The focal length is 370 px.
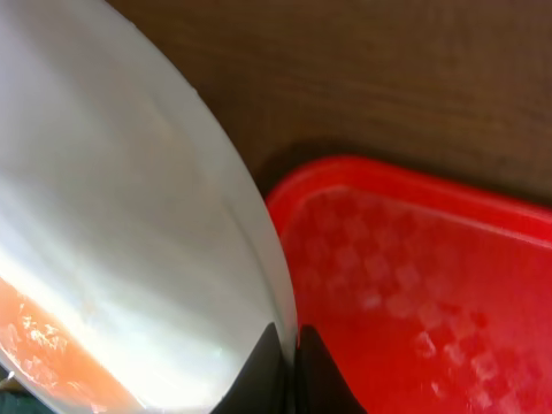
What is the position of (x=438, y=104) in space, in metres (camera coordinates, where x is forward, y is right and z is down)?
(0.217, 0.097, -0.061)

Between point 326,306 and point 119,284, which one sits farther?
point 326,306

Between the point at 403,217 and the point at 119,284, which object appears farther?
the point at 403,217

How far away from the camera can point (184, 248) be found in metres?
0.127

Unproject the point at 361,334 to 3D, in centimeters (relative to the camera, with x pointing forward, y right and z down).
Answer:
(20.9, 4.9, 7.2)

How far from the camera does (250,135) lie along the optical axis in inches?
9.05

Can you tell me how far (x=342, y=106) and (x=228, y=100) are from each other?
2.78 inches

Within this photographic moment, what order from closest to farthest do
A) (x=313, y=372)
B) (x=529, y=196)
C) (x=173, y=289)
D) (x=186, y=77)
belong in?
(x=313, y=372), (x=173, y=289), (x=529, y=196), (x=186, y=77)

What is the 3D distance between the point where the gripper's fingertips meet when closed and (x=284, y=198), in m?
0.121

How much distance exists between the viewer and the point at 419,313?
20.6 centimetres

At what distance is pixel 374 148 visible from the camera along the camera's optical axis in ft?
0.720

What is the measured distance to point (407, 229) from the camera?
211 millimetres

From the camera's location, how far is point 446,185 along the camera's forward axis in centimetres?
20.0

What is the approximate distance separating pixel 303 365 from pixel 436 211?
165 millimetres

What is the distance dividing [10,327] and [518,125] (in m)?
0.274

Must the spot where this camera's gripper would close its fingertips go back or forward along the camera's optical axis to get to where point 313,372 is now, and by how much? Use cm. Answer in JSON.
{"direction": "back", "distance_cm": 2.8}

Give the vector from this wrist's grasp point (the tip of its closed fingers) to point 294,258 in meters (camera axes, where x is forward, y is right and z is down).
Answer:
(0.122, 0.008, -0.005)

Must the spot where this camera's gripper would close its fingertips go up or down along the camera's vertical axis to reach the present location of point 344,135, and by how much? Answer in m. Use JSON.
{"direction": "up", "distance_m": 0.078}

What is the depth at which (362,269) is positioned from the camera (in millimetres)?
212

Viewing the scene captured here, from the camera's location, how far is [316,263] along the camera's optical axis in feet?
0.707

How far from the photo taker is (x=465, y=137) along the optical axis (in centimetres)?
21.3

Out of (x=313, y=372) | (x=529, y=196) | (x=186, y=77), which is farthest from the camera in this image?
(x=186, y=77)

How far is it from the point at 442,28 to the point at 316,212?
0.444 feet

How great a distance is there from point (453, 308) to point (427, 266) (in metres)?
0.027

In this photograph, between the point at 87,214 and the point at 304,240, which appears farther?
the point at 304,240

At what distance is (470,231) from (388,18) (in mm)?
137

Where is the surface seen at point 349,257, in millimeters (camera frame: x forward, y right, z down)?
(213, 42, 29)
